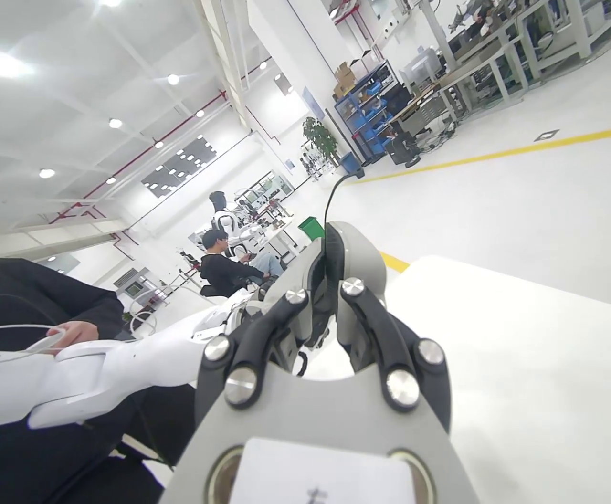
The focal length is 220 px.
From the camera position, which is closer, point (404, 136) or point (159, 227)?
point (404, 136)

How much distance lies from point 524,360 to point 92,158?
260.59 inches

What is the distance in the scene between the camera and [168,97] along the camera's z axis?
185.07 inches

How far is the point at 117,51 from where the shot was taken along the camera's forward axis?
3315 millimetres

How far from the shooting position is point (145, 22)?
10.826 ft

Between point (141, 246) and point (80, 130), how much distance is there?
287.5 centimetres

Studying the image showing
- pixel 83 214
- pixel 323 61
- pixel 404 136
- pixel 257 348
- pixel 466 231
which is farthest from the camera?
pixel 83 214

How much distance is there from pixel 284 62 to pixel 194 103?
2733mm

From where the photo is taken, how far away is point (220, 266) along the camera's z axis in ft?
6.729

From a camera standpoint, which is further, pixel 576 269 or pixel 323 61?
pixel 323 61

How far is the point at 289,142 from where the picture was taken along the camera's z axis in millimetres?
6317

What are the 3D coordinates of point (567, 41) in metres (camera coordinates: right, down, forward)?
(2.694, -2.147, 2.320)

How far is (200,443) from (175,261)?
23.207 feet

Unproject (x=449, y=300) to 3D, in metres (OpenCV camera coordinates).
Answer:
(0.261, 0.134, 0.440)

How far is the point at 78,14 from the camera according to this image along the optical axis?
8.686 feet

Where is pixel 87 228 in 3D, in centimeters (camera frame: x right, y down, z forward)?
(-534.9, -15.5, 482.6)

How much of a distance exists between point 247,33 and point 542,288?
6500mm

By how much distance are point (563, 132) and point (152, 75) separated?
6.088 meters

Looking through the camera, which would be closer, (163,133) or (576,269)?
(576,269)

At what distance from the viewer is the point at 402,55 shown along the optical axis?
425.1cm

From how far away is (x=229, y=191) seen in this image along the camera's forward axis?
20.016 feet

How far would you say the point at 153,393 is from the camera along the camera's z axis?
61.6 cm

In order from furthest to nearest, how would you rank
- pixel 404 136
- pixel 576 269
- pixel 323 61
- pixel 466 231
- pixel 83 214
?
1. pixel 83 214
2. pixel 323 61
3. pixel 404 136
4. pixel 466 231
5. pixel 576 269
